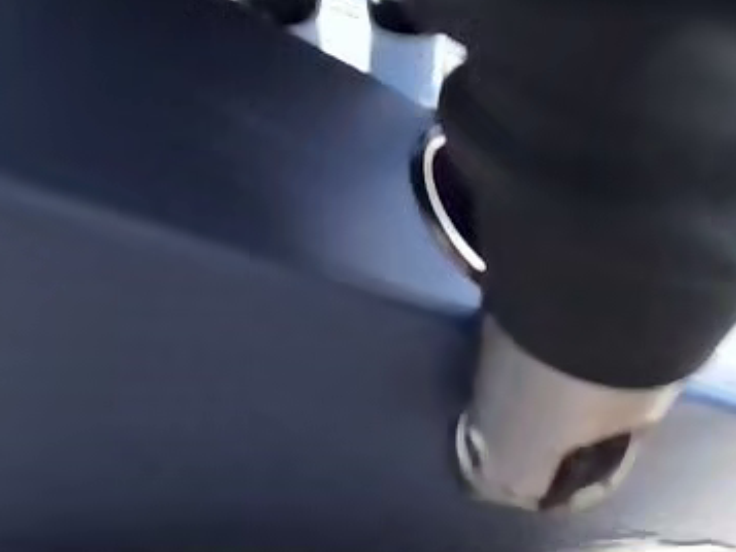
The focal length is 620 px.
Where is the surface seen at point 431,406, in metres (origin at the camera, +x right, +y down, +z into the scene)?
(0.011, 0.021, 0.101)

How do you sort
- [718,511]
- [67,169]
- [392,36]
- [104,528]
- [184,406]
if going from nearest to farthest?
[67,169] → [184,406] → [104,528] → [392,36] → [718,511]

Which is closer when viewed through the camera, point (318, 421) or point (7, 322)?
point (7, 322)

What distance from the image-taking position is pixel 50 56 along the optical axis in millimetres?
69

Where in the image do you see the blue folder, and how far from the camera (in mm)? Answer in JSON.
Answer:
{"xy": [31, 375], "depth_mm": 79}

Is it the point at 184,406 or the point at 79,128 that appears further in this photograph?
the point at 184,406

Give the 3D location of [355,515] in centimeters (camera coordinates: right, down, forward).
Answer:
(-0.2, 5.0, 13.1)

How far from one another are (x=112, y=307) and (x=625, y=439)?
0.075m

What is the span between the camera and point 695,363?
0.082 m

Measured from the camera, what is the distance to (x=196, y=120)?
0.076 metres

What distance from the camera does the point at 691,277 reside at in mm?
68

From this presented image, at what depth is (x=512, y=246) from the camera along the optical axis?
0.235ft

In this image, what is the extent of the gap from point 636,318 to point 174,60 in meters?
0.067

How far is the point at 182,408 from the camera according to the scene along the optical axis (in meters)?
0.089

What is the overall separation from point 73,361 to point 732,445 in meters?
0.145

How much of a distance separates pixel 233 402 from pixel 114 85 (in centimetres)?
4.5

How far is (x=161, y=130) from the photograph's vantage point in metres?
0.072

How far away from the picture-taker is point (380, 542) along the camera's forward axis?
0.148 meters
